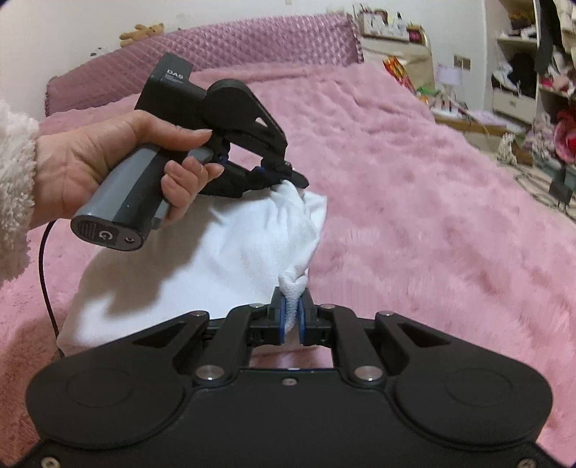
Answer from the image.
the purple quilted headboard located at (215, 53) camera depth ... 111.6 centimeters
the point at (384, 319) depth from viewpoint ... 8.7 centimeters
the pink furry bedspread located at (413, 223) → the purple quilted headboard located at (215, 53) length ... 135.1 centimeters
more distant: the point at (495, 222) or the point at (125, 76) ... The point at (125, 76)
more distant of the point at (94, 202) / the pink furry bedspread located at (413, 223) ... The pink furry bedspread located at (413, 223)
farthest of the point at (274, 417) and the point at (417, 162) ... The point at (417, 162)
